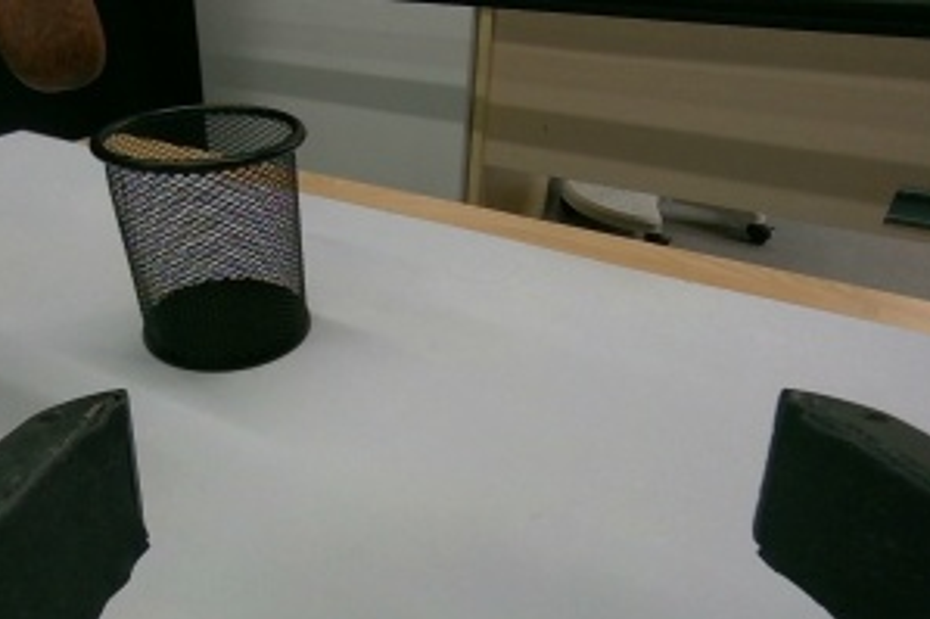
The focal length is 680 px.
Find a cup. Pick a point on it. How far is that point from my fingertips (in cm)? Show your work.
Where the fingertips would meet: pixel (441, 412), depth ≈ 11.2 cm
Cup: pixel (209, 234), depth ≈ 27.7 cm
Ahead = object depth - fingertip depth = 27.7 - 11.2 = 16.5 cm
Right of the fingertips ≈ -8.1 cm
Down from the fingertips ≈ -6.3 cm
Straight-line distance = √(ahead² + right² + down²) = √(16.5² + (-8.1)² + (-6.3)²) = 19.4 cm
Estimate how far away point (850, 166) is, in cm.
118.9
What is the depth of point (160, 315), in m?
0.305
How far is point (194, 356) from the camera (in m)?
0.311
